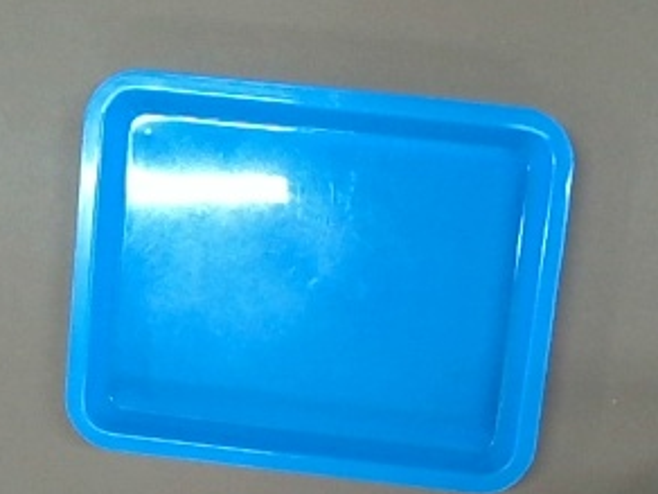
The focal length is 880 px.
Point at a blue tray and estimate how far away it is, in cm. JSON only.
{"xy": [318, 271], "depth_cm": 62.8}
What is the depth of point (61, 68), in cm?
61.9
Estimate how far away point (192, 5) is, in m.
0.610
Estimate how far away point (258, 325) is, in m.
0.634
